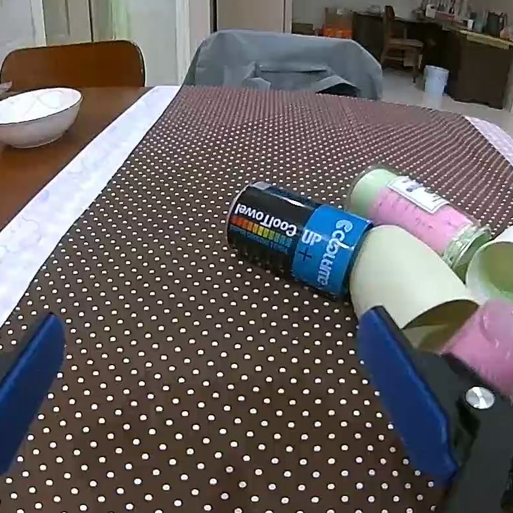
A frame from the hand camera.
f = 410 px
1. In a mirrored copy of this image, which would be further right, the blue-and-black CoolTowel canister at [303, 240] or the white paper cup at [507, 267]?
The blue-and-black CoolTowel canister
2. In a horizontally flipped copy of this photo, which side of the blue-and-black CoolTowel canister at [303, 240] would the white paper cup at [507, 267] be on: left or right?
Left
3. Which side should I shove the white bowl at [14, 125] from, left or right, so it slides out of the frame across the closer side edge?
Right
